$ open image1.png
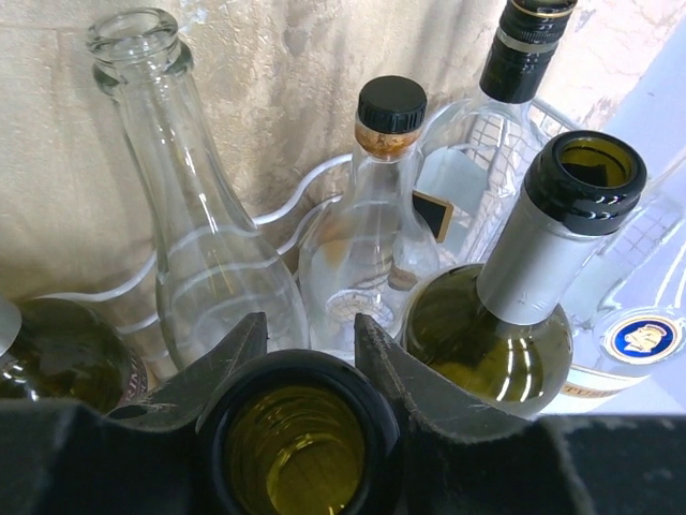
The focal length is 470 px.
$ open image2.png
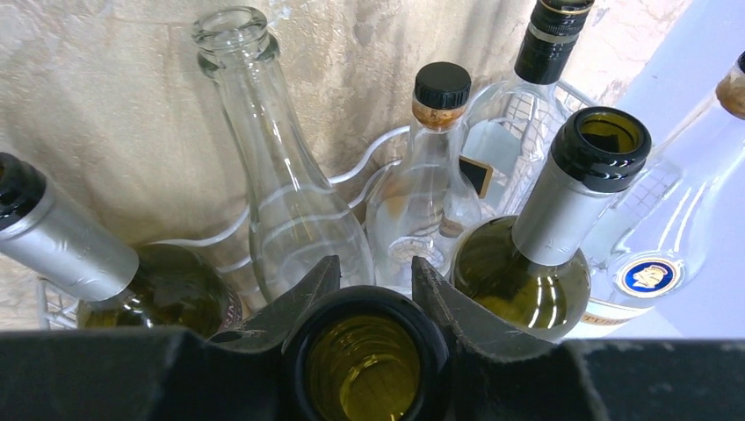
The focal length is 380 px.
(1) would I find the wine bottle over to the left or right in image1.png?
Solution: right
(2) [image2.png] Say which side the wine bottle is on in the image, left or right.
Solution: right
